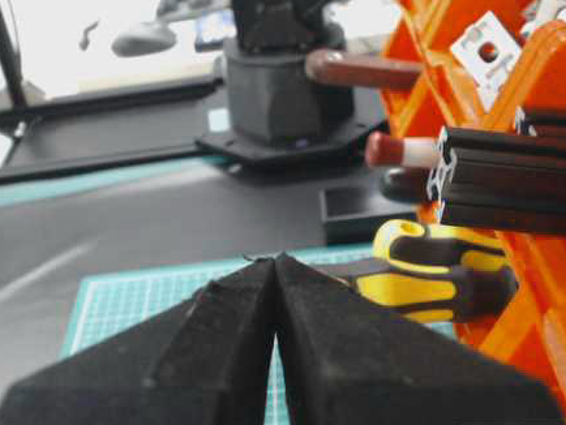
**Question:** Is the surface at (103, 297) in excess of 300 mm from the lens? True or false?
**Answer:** True.

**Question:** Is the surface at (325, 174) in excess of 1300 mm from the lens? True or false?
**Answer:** False.

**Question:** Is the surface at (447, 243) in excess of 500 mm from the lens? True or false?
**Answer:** False.

